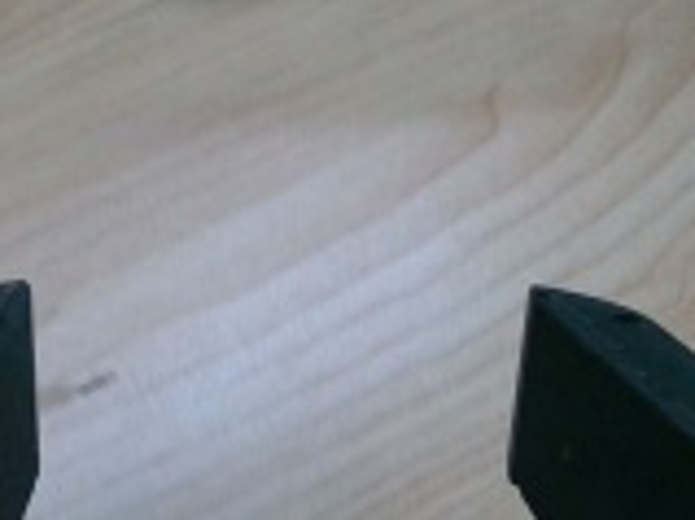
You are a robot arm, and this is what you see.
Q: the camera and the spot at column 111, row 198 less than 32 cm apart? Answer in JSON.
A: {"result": true}
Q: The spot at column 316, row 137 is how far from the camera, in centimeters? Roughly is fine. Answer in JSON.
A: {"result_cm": 25}
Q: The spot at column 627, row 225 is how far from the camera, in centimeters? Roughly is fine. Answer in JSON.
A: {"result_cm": 25}
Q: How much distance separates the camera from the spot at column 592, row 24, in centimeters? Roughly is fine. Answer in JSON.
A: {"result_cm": 29}
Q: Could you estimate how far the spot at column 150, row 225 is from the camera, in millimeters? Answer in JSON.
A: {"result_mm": 224}
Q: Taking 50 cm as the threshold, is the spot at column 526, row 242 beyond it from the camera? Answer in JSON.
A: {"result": false}
